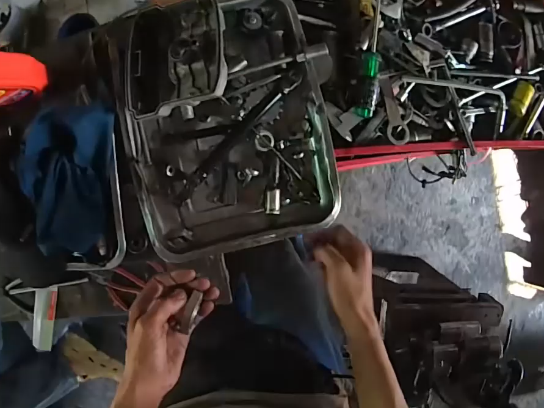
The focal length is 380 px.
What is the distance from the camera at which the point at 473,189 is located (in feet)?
4.228

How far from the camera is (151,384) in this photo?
328 mm

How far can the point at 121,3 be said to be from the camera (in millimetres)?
1028

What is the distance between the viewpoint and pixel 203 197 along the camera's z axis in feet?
1.904

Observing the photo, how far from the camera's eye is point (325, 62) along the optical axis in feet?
1.872

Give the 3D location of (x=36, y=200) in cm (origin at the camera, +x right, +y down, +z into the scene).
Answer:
(-35.0, -1.0, 48.2)

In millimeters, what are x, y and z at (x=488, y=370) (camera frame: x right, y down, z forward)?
(433, 322, 602)

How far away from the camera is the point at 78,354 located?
97.9 centimetres

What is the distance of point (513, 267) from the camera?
1.330 meters

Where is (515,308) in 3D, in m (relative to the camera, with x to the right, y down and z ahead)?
(1.074, 0.439, 1.354)

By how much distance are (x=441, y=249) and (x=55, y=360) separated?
1391 millimetres

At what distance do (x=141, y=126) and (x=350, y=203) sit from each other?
0.911m

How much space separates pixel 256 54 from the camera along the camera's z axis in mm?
567

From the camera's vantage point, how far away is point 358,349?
39.2cm

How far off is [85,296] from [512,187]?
4.889 feet

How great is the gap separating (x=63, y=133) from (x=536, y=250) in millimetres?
1722

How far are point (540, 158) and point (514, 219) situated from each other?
28.9 cm
